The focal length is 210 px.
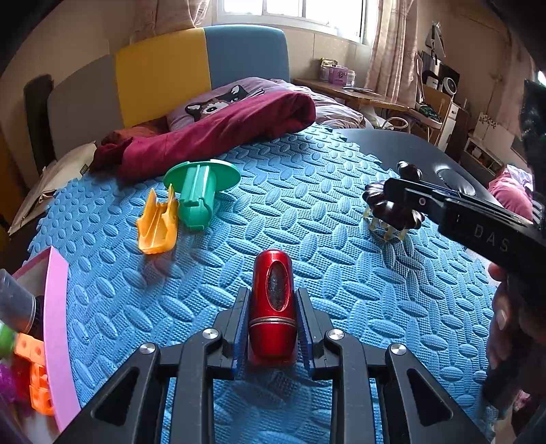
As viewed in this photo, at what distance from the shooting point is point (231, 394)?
92 millimetres

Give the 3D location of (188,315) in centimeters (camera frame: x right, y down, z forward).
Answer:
(-5.4, 5.0, 12.3)

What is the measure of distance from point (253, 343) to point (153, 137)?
0.968ft

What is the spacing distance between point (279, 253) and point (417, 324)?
118mm

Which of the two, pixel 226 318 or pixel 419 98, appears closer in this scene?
pixel 226 318

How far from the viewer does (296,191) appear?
21.0 cm

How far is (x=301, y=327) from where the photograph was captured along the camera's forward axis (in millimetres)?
89

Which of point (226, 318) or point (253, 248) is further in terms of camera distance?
point (253, 248)

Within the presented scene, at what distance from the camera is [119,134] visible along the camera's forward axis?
0.355 meters

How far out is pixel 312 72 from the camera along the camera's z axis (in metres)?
1.013

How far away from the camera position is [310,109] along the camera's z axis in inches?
10.87

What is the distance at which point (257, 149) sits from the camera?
276 millimetres

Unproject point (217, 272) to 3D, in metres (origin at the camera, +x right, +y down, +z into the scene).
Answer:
(-0.038, 0.024, 0.145)

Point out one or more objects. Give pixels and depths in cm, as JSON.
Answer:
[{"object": "glossy red metal cylinder", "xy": [273, 303], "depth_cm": 10.7}, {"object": "blue foam mat", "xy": [307, 218], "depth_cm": 18.5}]

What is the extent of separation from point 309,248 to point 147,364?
0.135 m

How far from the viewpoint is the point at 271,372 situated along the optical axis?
0.102 meters

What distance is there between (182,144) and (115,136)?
309 millimetres

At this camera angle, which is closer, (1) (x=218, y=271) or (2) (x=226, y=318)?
(2) (x=226, y=318)
